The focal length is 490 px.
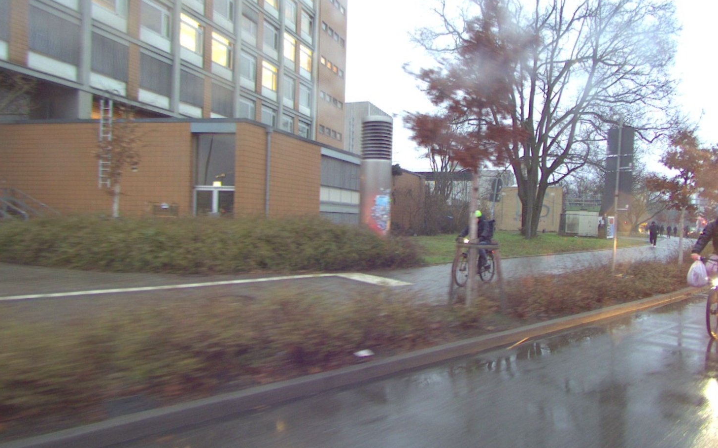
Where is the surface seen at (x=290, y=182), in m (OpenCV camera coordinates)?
(-3.14, -1.83, 22.55)

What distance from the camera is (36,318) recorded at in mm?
6195

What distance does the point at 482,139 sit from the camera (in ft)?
25.1

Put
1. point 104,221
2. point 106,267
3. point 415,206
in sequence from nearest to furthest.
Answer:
point 106,267
point 104,221
point 415,206

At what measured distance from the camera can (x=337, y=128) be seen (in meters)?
57.0

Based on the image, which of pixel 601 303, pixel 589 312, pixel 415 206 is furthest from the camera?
pixel 415 206

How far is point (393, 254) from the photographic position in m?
13.8

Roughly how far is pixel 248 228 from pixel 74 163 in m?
13.6

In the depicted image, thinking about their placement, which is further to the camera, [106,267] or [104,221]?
[104,221]

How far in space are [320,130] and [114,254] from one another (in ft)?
139

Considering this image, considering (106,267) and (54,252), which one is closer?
(106,267)

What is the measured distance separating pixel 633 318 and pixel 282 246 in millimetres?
8040

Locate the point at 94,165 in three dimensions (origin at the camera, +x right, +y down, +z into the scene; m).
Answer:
(-11.63, -2.50, 21.30)

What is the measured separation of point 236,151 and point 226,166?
3444 millimetres

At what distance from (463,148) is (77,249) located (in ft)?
32.1

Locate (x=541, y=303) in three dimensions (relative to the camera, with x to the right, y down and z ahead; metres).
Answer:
(3.24, 1.36, 8.76)

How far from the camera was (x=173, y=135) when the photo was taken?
66.4ft

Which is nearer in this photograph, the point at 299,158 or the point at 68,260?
the point at 68,260

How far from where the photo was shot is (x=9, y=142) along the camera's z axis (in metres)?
22.5

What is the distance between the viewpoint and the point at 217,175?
71.9ft

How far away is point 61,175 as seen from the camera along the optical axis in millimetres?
21734

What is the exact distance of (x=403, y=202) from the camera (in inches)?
1450

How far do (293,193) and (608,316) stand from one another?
53.4ft
